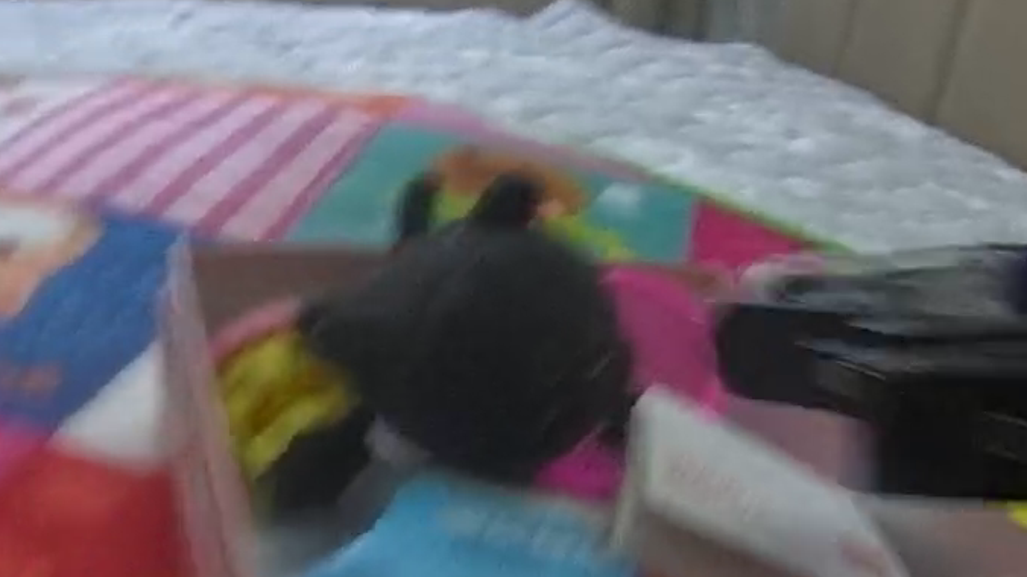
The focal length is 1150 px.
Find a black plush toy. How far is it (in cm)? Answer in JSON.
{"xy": [486, 348], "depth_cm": 26.7}
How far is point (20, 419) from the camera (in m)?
0.356
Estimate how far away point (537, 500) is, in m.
0.272
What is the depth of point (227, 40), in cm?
97.6
